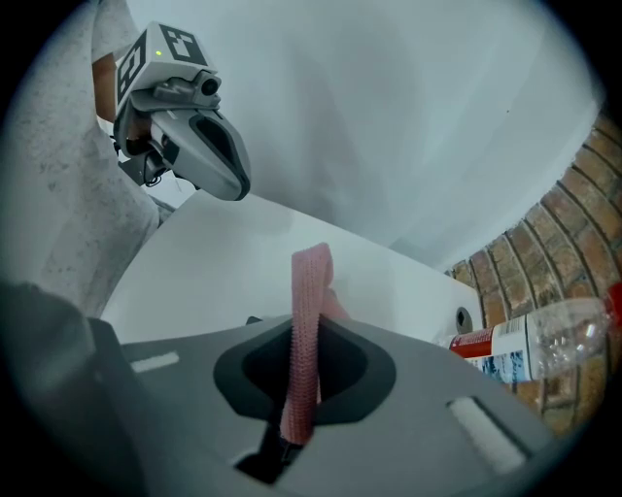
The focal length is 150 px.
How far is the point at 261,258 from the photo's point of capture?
6.46 inches

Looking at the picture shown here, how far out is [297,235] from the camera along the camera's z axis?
0.195 m

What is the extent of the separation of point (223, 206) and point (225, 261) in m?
0.092

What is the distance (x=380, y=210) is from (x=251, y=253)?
1.023ft

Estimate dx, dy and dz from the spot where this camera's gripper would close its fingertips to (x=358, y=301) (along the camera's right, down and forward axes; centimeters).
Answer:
(6.1, 1.5, 5.5)

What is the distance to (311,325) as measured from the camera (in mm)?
82

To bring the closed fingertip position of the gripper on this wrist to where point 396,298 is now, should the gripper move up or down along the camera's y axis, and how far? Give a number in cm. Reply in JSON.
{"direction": "down", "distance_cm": 2.0}

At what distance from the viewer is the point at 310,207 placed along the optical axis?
1.324ft

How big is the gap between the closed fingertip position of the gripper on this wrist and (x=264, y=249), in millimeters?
94

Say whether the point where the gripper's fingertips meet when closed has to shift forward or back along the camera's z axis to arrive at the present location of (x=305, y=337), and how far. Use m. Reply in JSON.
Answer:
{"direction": "back", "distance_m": 0.029}

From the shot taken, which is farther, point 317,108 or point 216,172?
point 317,108

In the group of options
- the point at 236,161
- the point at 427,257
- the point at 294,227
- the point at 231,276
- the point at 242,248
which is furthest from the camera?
the point at 427,257

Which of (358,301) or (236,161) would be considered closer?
(236,161)

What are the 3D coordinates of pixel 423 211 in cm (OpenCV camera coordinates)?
(25.5, -7.6, 28.5)

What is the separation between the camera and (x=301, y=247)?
0.186m

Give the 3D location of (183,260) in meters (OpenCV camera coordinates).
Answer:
(-0.149, 0.019, 0.137)

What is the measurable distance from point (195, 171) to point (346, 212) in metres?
0.343

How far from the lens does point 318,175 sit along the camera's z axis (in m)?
0.329

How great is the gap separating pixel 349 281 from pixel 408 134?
279 millimetres

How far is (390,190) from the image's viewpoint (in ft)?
0.962

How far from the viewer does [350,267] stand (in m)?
0.186

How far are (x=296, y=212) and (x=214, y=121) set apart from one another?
15.6cm

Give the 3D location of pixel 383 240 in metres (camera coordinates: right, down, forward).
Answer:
(0.205, -0.011, 0.396)

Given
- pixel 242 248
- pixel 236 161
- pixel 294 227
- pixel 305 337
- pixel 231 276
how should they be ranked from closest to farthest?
pixel 305 337, pixel 236 161, pixel 231 276, pixel 242 248, pixel 294 227

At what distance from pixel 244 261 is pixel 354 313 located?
0.450ft

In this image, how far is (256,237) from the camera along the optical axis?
17.7 cm

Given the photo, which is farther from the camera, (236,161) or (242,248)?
(242,248)
